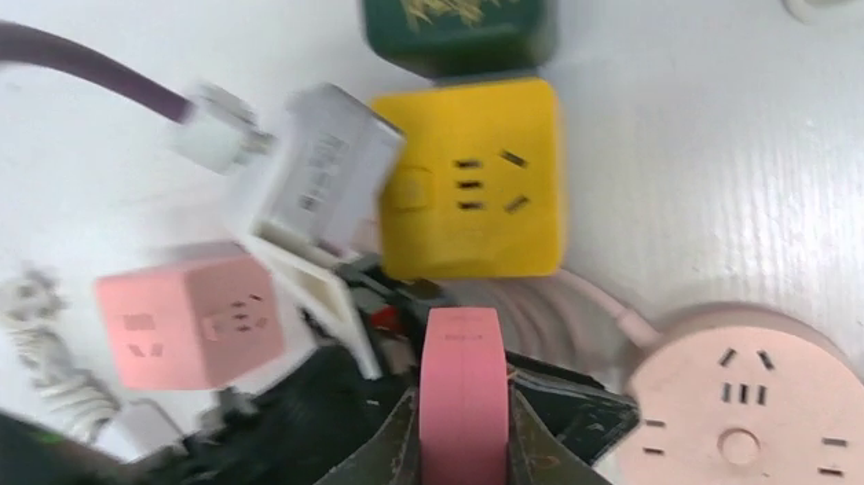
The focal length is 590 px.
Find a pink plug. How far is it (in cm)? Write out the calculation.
Location: (189, 311)
Endpoints: (179, 261), (206, 388)
Span in pixels = sqrt((206 - 179)^2 + (388 - 261)^2) = 130 px
Real span: about 6.2 cm
Distance from the camera = focal length * real span / span in pixels = 590 * 6.2 / 130 = 28.1 cm
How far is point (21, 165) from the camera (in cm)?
37.1
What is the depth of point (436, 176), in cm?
19.1
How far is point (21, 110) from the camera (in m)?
0.360
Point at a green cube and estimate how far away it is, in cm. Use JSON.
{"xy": [443, 35], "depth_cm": 18.2}
